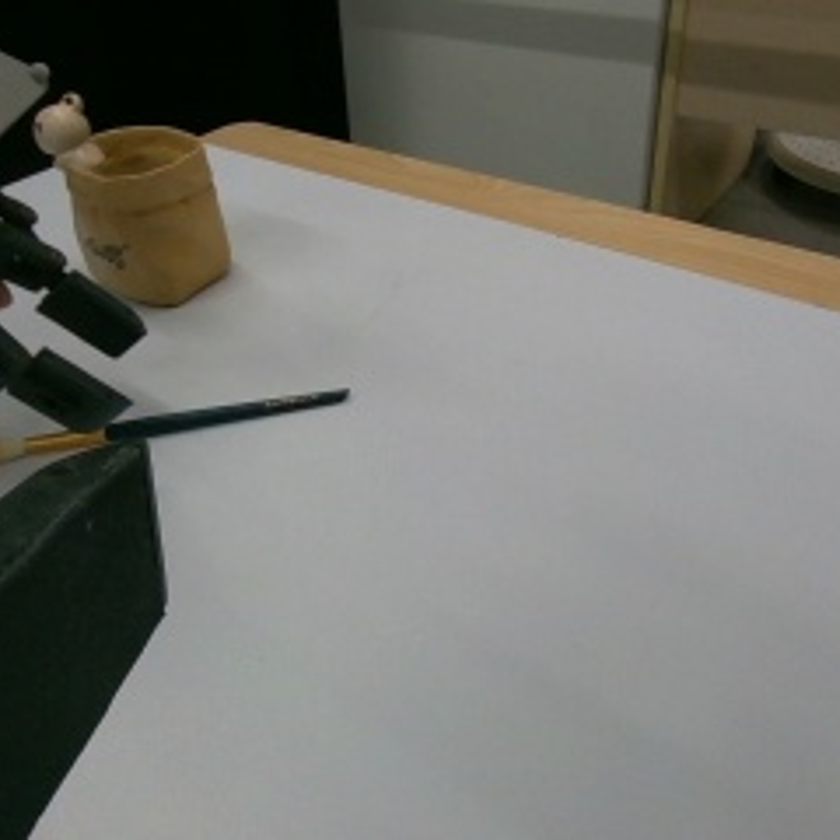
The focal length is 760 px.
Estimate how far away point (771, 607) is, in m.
0.249
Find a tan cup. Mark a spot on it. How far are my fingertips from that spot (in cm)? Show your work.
Where the fingertips would meet: pixel (503, 463), depth ≈ 11.2 cm
Tan cup: pixel (148, 218), depth ≈ 39.1 cm
Ahead = object depth - fingertip depth = 39.1 - 11.2 = 27.9 cm
Right of the fingertips ≈ -16.1 cm
Down from the fingertips ≈ -11.0 cm
Distance = sqrt(ahead^2 + right^2 + down^2) = sqrt(27.9^2 + (-16.1)^2 + (-11.0)^2) = 34.0 cm
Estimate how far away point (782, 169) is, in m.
1.930
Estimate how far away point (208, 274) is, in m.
0.428
